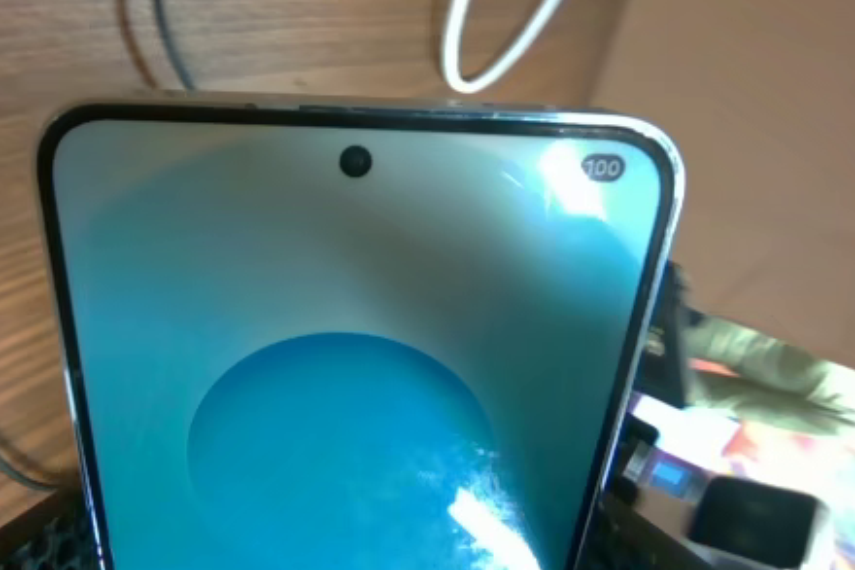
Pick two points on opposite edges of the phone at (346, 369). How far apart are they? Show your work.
True size: about 7.2 cm
Endpoints: (67, 369), (632, 369)
Size in pixels = 632 - 67 = 565 px
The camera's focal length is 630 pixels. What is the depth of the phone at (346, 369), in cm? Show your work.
Depth = focal length * true size / size in pixels = 630 * 7.2 / 565 = 8.0 cm
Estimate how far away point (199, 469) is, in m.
0.086
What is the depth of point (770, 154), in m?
0.636
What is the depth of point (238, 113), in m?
0.069
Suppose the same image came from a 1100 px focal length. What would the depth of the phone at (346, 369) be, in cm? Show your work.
Depth = focal length * true size / size in pixels = 1100 * 7.2 / 565 = 14.0 cm
